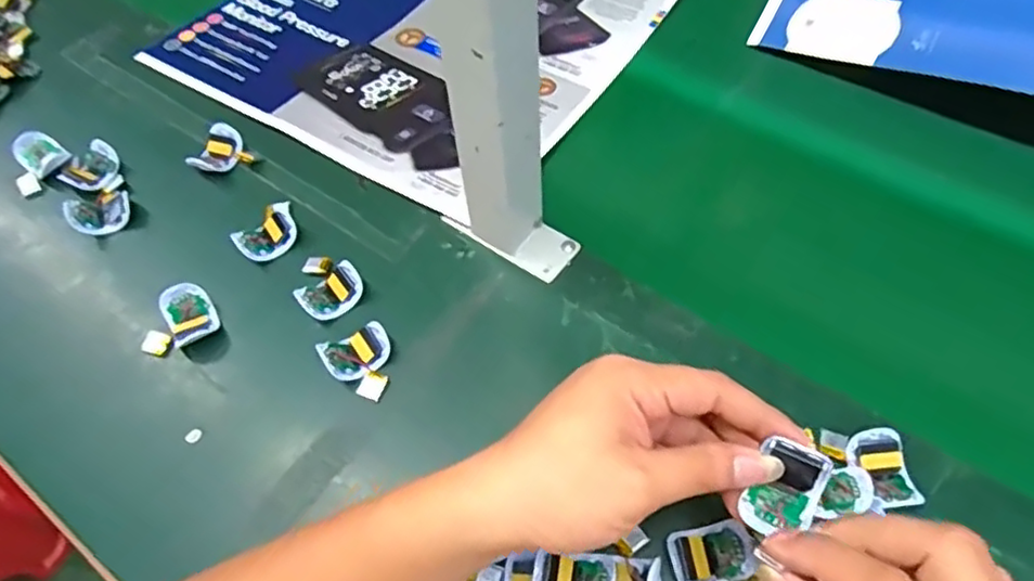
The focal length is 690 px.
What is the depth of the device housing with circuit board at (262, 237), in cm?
50.2
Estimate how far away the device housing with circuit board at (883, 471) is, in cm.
38.2
